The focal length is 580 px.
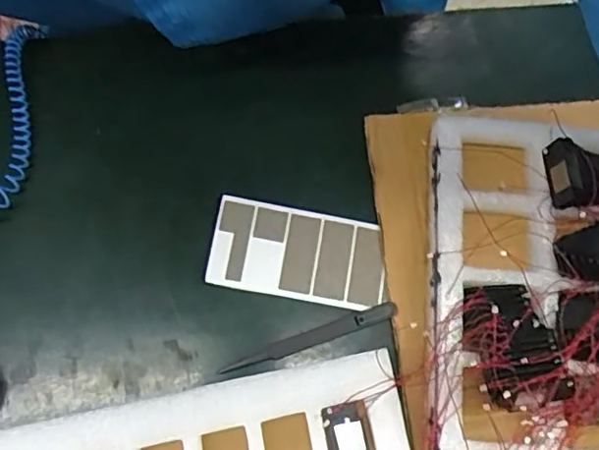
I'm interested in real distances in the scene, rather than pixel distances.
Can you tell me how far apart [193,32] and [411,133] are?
0.512ft

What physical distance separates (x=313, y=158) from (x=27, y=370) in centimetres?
22.1

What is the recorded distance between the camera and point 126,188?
0.385 meters

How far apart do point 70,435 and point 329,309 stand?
6.41 inches

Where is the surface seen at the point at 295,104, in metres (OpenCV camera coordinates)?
(-0.003, -0.083, 0.402)

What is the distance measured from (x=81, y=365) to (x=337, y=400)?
0.509ft

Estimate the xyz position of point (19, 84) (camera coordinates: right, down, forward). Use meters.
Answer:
(-0.184, -0.092, 0.384)

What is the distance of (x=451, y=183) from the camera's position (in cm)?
35.8

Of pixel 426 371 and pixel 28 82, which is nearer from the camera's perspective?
pixel 426 371

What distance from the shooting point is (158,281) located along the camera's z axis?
14.51 inches

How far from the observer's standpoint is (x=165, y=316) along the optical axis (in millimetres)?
363

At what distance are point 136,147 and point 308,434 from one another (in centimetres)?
21.4

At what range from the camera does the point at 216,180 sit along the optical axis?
38.5 centimetres

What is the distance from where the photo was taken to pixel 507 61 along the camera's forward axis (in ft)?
1.356

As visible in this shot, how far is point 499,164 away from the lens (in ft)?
1.227

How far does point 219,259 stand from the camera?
0.364 metres

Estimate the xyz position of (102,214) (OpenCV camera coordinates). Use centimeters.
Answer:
(-12.8, -0.7, 37.9)

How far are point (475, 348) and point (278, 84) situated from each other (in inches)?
8.52

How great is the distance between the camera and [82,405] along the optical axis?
0.345 m

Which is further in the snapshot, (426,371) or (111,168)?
(111,168)
